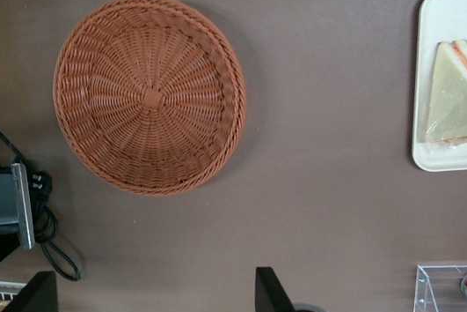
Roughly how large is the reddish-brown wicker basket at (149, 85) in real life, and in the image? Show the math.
Real span ~ 28.9 cm
Edge pixels: (78, 24), (221, 166)
Apparent span = sqrt((221 - 78)**2 + (166 - 24)**2) = 202 px
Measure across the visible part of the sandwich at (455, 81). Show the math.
Real span ~ 14.9 cm
Edge pixels: (455, 40), (455, 143)
Apparent span = 143 - 40 = 103 px
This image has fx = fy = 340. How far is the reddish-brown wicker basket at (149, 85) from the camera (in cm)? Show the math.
Distance = focal length * real span / apparent span = 340 * 28.9 / 202 = 48.6 cm
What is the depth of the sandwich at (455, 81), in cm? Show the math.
Distance = focal length * real span / apparent span = 340 * 14.9 / 103 = 49.2 cm
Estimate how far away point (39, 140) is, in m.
0.605
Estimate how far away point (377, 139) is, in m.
0.529
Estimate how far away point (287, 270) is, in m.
0.616
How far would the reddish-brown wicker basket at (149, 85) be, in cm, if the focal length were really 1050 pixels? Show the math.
Distance = focal length * real span / apparent span = 1050 * 28.9 / 202 = 150.2 cm
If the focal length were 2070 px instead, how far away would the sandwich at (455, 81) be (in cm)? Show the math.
Distance = focal length * real span / apparent span = 2070 * 14.9 / 103 = 299.4 cm
